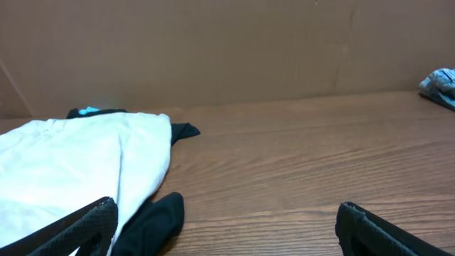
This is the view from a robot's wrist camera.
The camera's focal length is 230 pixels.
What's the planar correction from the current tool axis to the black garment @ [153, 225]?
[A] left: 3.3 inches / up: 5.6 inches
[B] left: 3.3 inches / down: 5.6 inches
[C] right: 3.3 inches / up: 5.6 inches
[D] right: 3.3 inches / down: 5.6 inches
B
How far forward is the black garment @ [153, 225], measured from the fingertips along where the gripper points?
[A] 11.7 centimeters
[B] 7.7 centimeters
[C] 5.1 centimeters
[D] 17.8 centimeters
A
